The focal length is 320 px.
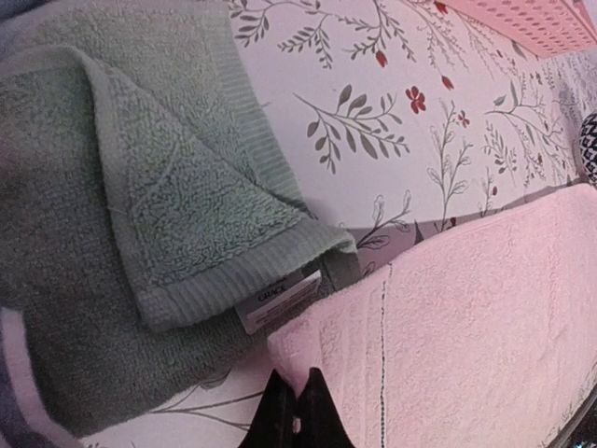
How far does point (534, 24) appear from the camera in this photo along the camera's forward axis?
19.5 cm

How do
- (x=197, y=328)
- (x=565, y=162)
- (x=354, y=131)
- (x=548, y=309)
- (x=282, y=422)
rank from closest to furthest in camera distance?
(x=282, y=422)
(x=197, y=328)
(x=354, y=131)
(x=548, y=309)
(x=565, y=162)

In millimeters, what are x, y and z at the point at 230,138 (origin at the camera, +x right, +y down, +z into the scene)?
(-25, -31, 117)

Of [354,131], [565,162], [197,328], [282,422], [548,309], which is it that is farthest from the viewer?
[565,162]

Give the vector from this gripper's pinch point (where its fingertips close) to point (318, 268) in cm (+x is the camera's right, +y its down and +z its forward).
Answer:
(0.8, -3.5, 1.5)

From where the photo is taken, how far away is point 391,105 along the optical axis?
15.8 cm

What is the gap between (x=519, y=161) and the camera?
214mm

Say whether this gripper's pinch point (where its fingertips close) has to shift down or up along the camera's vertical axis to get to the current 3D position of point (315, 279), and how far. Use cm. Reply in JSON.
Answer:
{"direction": "up", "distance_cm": 3.1}

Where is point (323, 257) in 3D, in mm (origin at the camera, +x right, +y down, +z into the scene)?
(10, 14, 119)

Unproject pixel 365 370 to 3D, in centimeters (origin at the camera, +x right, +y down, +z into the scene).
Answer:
(3.4, 7.3, 14.0)

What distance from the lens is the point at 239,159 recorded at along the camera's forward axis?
120 millimetres

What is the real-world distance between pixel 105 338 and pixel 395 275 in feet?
0.418

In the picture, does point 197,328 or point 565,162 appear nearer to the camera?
point 197,328

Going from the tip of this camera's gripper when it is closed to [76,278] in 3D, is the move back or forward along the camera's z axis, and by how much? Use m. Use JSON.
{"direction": "back", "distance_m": 0.022}

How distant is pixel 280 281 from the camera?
103mm

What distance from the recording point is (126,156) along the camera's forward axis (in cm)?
7.3

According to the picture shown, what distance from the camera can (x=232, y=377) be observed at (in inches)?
4.65

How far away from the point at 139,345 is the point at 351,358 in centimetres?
9.5

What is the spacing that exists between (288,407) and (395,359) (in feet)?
0.311

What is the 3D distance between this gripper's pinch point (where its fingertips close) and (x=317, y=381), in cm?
1.5

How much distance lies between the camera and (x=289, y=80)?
135mm

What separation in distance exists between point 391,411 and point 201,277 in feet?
0.424

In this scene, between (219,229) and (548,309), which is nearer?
(219,229)

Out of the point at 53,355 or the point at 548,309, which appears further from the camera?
the point at 548,309

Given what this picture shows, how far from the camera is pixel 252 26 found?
12.9 cm

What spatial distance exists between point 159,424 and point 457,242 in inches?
7.06

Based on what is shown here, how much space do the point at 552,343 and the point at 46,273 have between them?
1.262 ft
